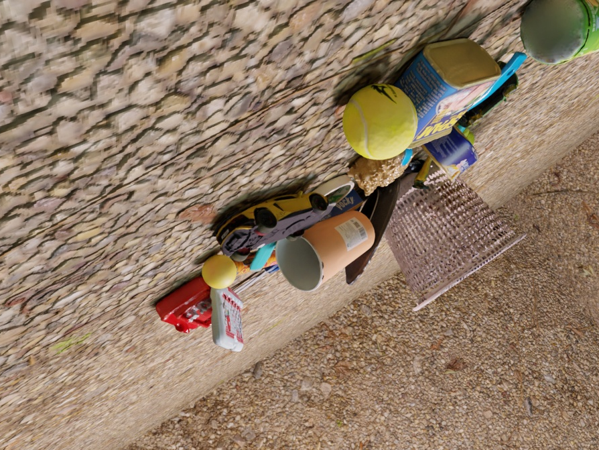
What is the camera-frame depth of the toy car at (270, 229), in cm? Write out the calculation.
Edges: (221, 251), (340, 196)
Actual size across the line of sight ≈ 14.4 cm
Apparent size = sqrt((340 - 221)^2 + (251 - 196)^2) = 131 px
Focal length ≈ 610 px
Depth = focal length * actual size / apparent size = 610 * 14.4 / 131 = 67.1 cm
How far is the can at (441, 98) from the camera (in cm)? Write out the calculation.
Edges: (491, 56), (408, 146)
Actual size across the line of sight ≈ 11.7 cm
Apparent size = sqrt((491 - 408)^2 + (146 - 56)^2) = 122 px
Depth = focal length * actual size / apparent size = 610 * 11.7 / 122 = 58.5 cm
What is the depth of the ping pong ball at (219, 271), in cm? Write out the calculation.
Edges: (201, 270), (237, 270)
Actual size across the line of sight ≈ 4.2 cm
Apparent size = 237 - 201 = 36 px
Depth = focal length * actual size / apparent size = 610 * 4.2 / 36 = 71.2 cm
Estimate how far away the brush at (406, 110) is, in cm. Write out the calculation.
Edges: (347, 140), (526, 55)
Actual size across the line of sight ≈ 22.5 cm
Apparent size = sqrt((526 - 347)^2 + (140 - 55)^2) = 198 px
Depth = focal length * actual size / apparent size = 610 * 22.5 / 198 = 69.3 cm
